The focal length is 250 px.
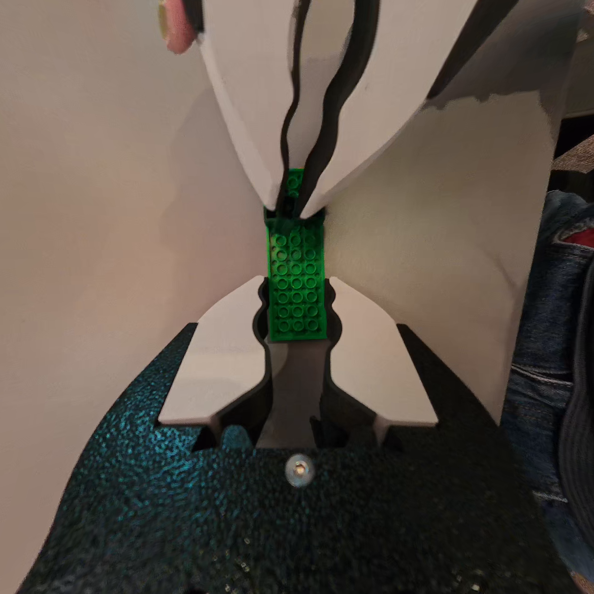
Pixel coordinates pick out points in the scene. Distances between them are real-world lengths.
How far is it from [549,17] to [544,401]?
303 millimetres

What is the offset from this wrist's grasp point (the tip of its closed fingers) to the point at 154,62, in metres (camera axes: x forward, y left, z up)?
(0.026, 0.097, 0.151)

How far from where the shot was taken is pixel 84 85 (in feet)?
0.54

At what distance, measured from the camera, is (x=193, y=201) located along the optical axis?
15.8 cm

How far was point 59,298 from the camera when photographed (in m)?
0.14

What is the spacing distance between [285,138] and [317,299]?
82mm

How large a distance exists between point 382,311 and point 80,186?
7.53 inches

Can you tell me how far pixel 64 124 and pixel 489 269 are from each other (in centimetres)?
29.0

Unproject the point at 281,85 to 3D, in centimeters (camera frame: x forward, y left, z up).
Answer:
(7.0, 0.4, 5.9)

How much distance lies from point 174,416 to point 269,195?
0.267 ft

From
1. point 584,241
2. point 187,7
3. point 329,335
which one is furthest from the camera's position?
point 584,241

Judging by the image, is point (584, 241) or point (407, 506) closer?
point (407, 506)

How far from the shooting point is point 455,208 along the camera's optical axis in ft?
0.56

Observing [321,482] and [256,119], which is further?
[256,119]

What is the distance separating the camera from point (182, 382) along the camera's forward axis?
0.234 feet

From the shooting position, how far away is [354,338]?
87 mm

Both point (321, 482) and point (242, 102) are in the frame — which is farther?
point (242, 102)

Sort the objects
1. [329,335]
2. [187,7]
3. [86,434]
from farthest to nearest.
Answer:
[86,434]
[329,335]
[187,7]

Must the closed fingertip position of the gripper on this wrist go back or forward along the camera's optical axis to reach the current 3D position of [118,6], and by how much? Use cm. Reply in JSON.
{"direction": "forward", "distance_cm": 3.0}

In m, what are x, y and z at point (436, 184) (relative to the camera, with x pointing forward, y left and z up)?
(0.172, -0.097, 0.078)

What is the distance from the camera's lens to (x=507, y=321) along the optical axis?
16.0 centimetres

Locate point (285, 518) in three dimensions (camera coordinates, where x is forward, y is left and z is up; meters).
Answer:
(0.043, 0.002, -0.039)

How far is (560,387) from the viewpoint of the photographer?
0.575 feet

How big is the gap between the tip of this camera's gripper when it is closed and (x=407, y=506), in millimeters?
111

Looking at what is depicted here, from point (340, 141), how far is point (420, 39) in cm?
2.9

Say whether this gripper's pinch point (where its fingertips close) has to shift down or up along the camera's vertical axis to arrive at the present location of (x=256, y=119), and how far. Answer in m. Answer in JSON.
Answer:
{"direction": "up", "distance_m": 0.045}

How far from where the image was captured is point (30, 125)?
0.514ft
